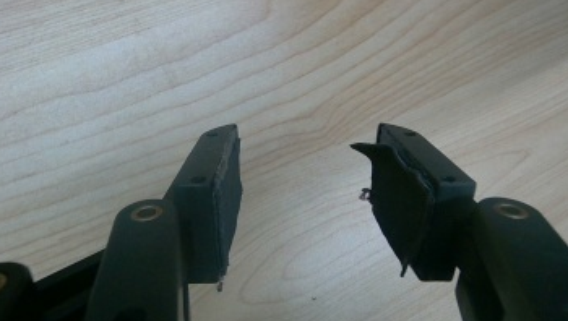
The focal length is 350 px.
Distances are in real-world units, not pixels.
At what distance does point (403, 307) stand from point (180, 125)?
13.7 cm

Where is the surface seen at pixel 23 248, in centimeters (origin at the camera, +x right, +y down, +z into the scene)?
(-10.6, 3.6, 14.2)

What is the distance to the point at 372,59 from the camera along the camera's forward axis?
0.19 m

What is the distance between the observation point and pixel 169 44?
0.544 ft

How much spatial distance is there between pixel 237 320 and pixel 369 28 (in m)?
0.16

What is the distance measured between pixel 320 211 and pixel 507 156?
0.11 meters

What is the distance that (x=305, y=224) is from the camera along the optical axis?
16.6 cm

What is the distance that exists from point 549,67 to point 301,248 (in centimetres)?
18.4

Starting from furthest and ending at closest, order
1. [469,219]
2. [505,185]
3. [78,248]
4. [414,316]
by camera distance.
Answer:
[505,185]
[414,316]
[78,248]
[469,219]

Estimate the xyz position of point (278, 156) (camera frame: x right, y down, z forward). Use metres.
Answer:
(-0.003, -0.002, 0.168)

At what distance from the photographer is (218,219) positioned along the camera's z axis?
0.08 m

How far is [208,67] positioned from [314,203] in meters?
0.08

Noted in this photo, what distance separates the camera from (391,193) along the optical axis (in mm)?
99

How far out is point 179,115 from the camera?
0.16 meters

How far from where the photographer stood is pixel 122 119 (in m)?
0.16

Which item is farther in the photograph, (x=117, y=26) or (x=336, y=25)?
(x=336, y=25)

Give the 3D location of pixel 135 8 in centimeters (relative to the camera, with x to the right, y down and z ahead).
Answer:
(-7.0, -7.1, 16.5)

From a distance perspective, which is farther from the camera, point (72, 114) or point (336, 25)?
point (336, 25)

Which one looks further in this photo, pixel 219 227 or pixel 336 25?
pixel 336 25

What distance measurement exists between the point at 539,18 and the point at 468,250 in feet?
0.68

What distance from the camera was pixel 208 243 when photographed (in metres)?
0.08

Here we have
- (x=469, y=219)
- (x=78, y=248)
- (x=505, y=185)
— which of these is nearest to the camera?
(x=469, y=219)

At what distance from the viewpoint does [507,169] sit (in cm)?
19.2
